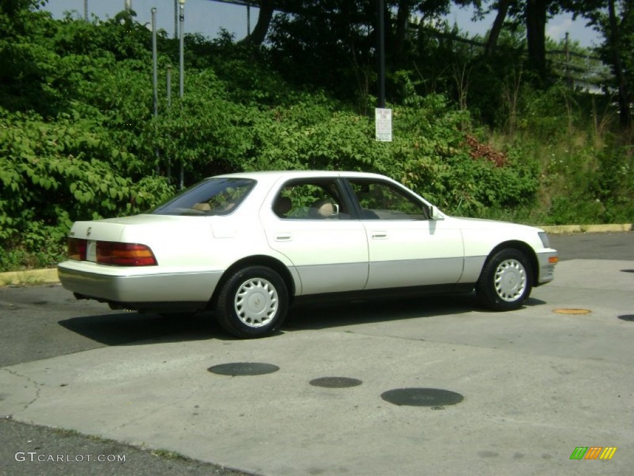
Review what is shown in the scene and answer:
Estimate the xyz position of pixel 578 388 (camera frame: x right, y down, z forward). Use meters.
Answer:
(1.83, 1.05, 6.00)

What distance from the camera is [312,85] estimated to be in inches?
917

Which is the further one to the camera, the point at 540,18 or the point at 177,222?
the point at 540,18

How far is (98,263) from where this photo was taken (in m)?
7.61

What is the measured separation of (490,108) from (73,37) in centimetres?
1254

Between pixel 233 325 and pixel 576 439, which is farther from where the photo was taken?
pixel 233 325

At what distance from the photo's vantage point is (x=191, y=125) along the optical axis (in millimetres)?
14930

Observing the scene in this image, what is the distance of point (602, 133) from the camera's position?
86.1 feet

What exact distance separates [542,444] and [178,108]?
11642mm

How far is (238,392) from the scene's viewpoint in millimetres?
5969

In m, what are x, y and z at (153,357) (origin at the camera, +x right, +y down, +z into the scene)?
(-1.35, 0.99, 7.12)

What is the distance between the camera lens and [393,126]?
20.4 metres

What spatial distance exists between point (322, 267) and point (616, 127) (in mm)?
23413

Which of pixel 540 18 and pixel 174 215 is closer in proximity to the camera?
pixel 174 215

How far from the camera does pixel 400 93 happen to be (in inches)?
961

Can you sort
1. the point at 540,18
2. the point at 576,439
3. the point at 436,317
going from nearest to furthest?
the point at 576,439 → the point at 436,317 → the point at 540,18

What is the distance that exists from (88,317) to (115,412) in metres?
3.78

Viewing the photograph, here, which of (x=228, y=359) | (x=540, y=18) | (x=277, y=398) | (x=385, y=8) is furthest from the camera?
(x=540, y=18)

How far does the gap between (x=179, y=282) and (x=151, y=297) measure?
0.27 metres

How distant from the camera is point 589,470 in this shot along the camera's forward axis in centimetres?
439

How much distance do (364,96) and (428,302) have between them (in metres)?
13.8

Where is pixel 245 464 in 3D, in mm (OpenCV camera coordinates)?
(-374, 1184, 4496)

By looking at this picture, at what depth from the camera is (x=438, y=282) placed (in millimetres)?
8844
